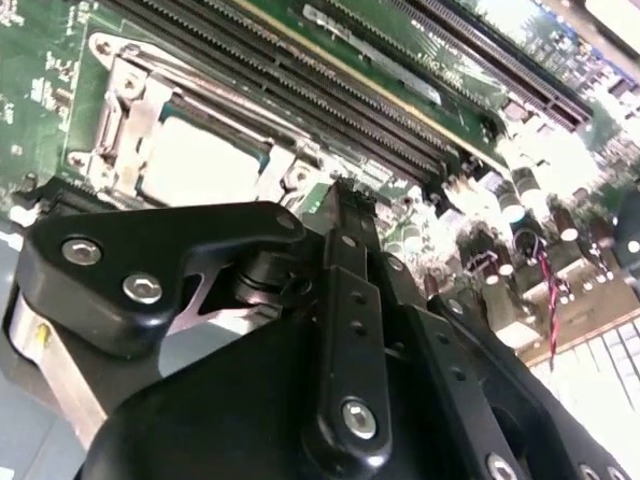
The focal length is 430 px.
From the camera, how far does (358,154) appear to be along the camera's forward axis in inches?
6.46

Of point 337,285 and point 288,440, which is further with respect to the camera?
point 337,285

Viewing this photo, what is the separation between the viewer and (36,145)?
0.175m

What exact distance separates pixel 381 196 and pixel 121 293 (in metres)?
0.125

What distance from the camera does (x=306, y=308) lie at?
97mm

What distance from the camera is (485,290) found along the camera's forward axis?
8.20 inches

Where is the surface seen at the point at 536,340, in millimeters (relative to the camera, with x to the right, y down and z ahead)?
(96, 45, 190)

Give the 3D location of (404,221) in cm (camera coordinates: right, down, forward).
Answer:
(3.7, -0.8, 18.6)

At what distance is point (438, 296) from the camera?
0.119 meters

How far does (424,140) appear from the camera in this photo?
0.509 feet

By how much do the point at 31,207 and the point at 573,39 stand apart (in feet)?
0.694

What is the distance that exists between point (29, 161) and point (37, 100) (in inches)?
1.34

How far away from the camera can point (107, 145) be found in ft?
0.541

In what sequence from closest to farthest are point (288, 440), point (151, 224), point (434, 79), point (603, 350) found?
1. point (288, 440)
2. point (151, 224)
3. point (434, 79)
4. point (603, 350)

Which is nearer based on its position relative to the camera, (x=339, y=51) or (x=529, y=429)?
(x=529, y=429)

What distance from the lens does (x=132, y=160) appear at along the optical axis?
0.549ft

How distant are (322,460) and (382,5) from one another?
122 mm

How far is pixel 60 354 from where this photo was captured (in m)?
0.068

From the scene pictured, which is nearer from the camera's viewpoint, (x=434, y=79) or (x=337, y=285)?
(x=337, y=285)

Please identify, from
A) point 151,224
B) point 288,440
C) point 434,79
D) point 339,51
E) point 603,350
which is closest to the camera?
point 288,440

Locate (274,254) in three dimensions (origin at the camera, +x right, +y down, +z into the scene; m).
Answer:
(-0.011, 0.004, 0.105)

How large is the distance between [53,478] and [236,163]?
143 mm

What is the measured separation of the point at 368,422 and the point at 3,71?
177 mm
